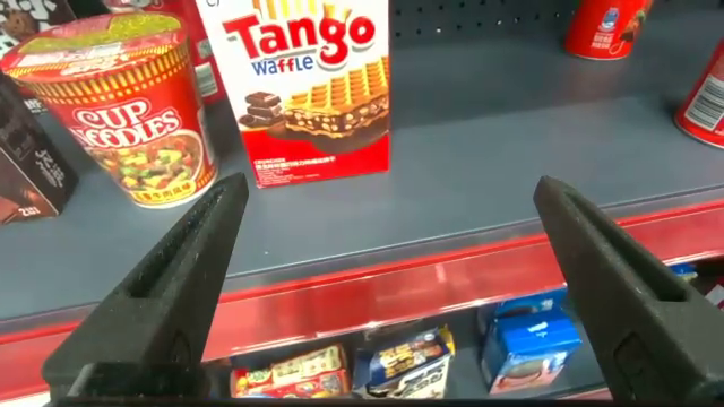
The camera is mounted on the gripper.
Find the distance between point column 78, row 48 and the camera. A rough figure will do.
The estimated depth of point column 78, row 48 from the camera is 0.20 m.

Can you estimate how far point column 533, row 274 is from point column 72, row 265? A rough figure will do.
Measured point to point, point column 72, row 265 and point column 533, row 274 are 0.29 m apart.

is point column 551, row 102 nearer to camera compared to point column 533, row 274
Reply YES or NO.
NO

